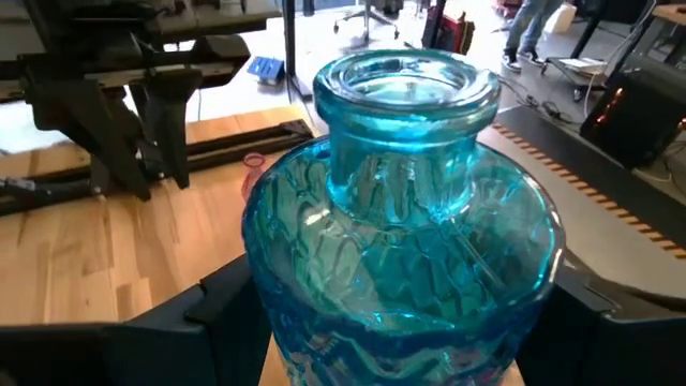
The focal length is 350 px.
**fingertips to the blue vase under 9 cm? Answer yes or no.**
Yes

